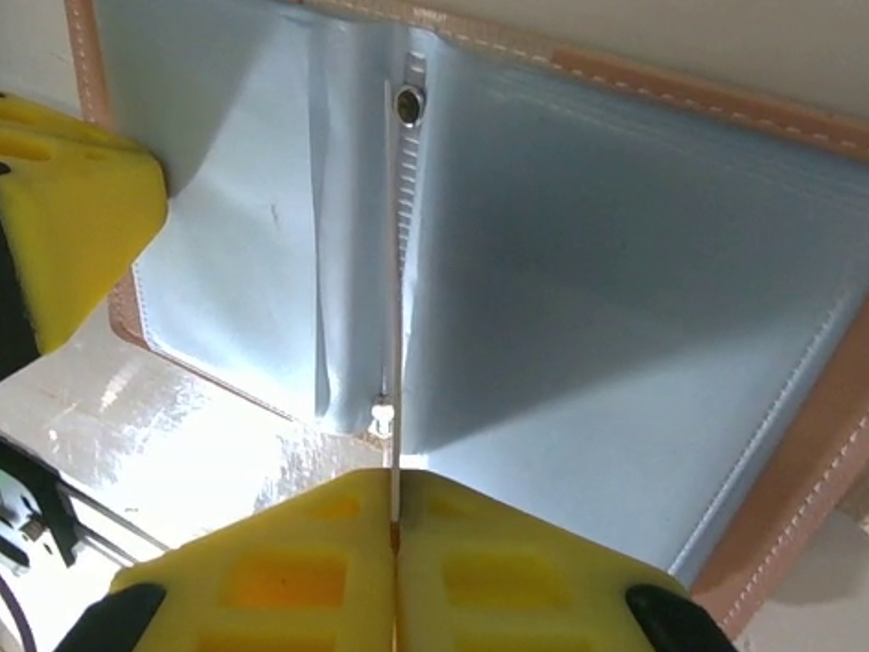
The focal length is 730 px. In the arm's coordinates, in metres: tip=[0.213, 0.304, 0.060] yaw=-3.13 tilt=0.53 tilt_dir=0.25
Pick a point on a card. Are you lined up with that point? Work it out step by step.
Card: at (394, 304)
Where the gripper would land: (510, 340)
Gap right in the image ≈ -0.023 m
Gap up in the image ≈ -0.002 m
Image right, in the arm's axes = (cos(yaw), sin(yaw)) = (cos(-3.13), sin(-3.13)) = (-1.000, -0.012)
Image up, in the arm's axes = (-sin(yaw), cos(yaw)) = (0.012, -1.000)
Move = gap right × image right + gap up × image up = -0.023 × (-1.000, -0.012) + (-0.002) × (0.012, -1.000) = (0.023, 0.002) m
Target = tip + move = (0.213, 0.304) + (0.023, 0.002) = (0.236, 0.306) m
Length of the move = √(0.023² + 0.002²) = 0.023 m
Lined up (within 0.02 m)? 0.023 ≥ 0.02, so no
